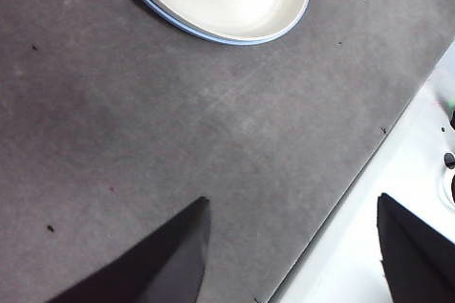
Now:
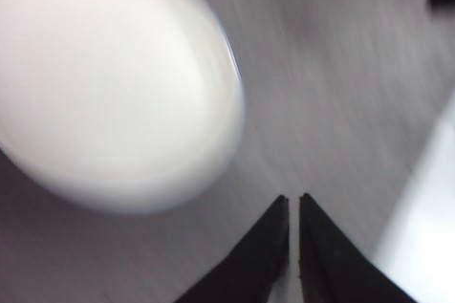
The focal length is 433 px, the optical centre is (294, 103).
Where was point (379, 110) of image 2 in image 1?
[361, 67]
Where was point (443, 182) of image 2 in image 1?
[415, 147]
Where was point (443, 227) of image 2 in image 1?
[409, 191]
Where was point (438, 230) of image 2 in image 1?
[404, 194]
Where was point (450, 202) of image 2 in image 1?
[420, 167]
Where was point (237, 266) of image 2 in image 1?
on the gripper
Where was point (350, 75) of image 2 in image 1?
[337, 26]
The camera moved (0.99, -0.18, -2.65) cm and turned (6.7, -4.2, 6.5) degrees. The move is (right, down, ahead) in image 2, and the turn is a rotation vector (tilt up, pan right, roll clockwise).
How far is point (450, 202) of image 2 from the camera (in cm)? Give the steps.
In image 1: (420, 167)
Lens distortion: small
With the camera's turn undone = (420, 167) rotated by (-6.7, 4.2, -6.5) degrees = (468, 205)
Disparity in x = 468 − 450 = 18 px
Pixels from centre = 468 − 294 = 174 px
Depth = (focal length × move right − pixels from centre × move ahead) ÷ disparity = (433 × 0.99 − 174 × (-2.65)) ÷ 18 = (428.67 − (-461.1)) ÷ 18 = 889.77 ÷ 18 = 49.4 cm
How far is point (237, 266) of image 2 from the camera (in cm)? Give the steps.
In image 1: it moves with the camera, so can't triangulate
Estimated depth ≈ 8.4 cm
